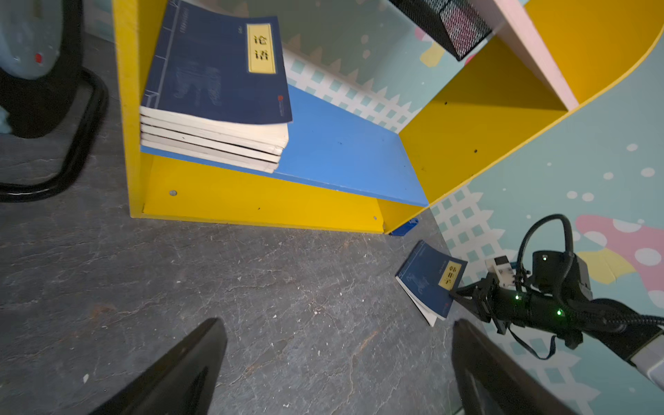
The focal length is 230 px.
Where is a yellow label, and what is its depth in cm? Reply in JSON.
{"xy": [259, 32], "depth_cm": 30.1}
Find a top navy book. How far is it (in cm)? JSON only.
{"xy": [218, 74], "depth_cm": 24.6}
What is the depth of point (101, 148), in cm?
33.0
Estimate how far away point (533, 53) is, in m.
0.237
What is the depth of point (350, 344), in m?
0.396
